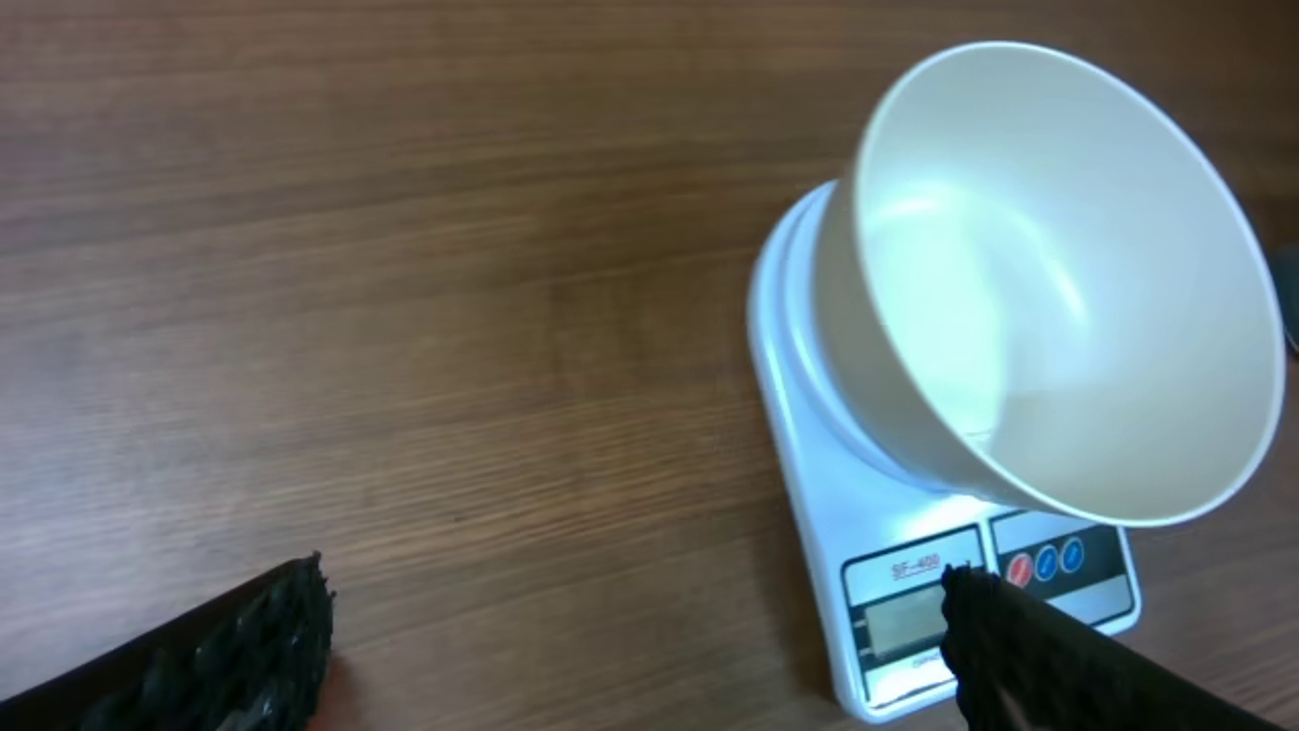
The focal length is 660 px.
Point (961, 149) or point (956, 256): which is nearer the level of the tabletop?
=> point (956, 256)
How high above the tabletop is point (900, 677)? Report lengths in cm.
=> 1.8 centimetres
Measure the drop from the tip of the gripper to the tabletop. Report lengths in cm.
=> 15.7 centimetres
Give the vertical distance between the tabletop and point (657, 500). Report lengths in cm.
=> 0.0 centimetres
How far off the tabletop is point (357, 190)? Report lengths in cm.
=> 0.0 centimetres
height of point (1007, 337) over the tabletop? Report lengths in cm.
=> 4.0 centimetres
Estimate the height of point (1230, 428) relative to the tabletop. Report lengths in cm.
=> 9.6 centimetres
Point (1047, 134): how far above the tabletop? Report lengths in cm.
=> 8.1 centimetres
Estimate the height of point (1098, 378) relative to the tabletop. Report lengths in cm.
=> 5.3 centimetres
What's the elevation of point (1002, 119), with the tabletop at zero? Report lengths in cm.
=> 8.0 centimetres
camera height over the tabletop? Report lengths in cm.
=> 25.5 centimetres
